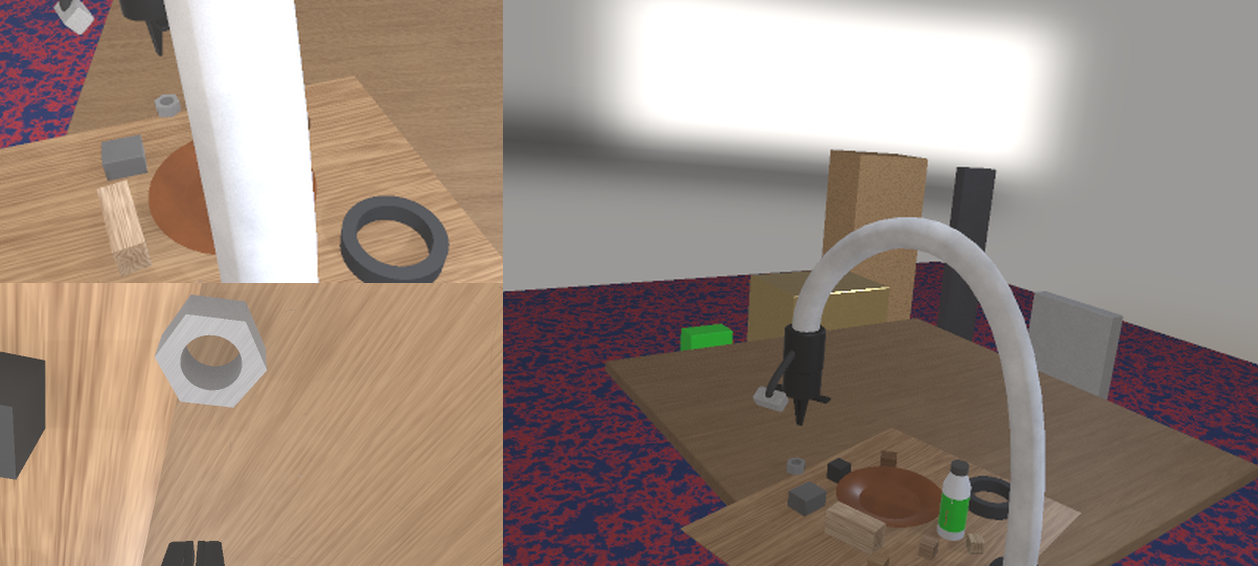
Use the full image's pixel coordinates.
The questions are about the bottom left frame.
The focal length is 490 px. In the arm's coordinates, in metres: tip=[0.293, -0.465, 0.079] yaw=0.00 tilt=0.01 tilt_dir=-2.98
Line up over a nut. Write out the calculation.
Nut: pixel (201, 375)
Going straight down, the gripper lands at: (217, 347)
Error right in the picture ≈ -0.005 m
Error up in the picture ≈ -0.006 m
Picture right, in the arm's axes = (cos(yaw), sin(yaw)) = (cos(0.00), sin(0.00)) = (1.000, 0.000)
Picture up, in the arm's axes = (-sin(yaw), cos(yaw)) = (0.000, 1.000)
Move = error right * picture right + error up * picture up = -0.005 * (1.000, 0.000) + (-0.006) * (0.000, 1.000) = (-0.005, -0.006) m
Target = tip + move = (0.293, -0.465) + (-0.005, -0.006) = (0.288, -0.471) m
Length of the move = sqrt((-0.005)^2 + (-0.006)^2) = 0.008 m
Lined up already (within 0.02 m)? 0.008 < 0.02, so yes
